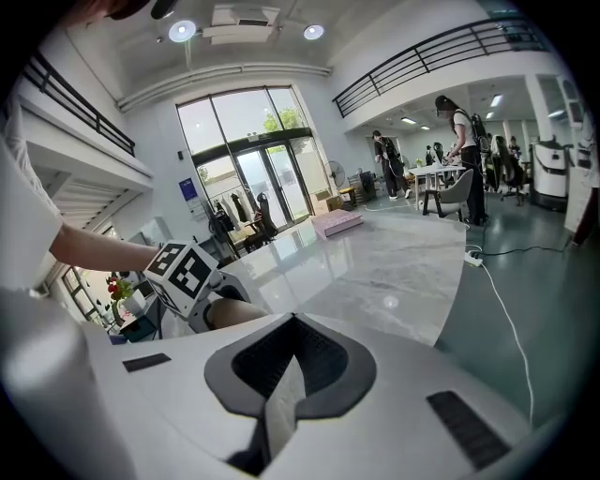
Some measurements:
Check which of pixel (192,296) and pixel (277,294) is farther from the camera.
Pixel (277,294)
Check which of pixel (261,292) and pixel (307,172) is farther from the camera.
Pixel (307,172)
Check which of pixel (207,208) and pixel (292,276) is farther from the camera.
Pixel (207,208)
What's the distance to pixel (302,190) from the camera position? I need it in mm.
About 3880 mm
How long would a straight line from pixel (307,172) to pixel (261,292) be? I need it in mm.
About 4135 mm
